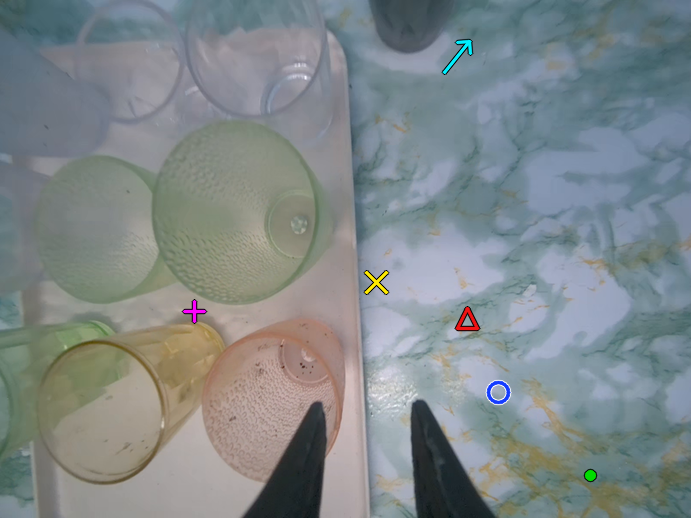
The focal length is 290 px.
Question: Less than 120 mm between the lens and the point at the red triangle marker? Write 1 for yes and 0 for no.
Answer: 0

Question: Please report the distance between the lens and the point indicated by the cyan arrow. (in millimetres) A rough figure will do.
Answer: Looks like 209 mm.

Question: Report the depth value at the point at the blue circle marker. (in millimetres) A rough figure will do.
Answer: Its depth is about 218 mm.

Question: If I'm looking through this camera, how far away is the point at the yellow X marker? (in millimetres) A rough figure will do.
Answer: It's about 226 mm away.

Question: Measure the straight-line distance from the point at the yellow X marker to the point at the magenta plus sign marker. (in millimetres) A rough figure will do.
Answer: It comes to 149 mm.

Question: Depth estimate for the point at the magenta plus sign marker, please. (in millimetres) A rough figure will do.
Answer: 245 mm.

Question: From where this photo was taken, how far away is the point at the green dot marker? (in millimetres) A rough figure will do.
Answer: It's roughly 212 mm from the lens.

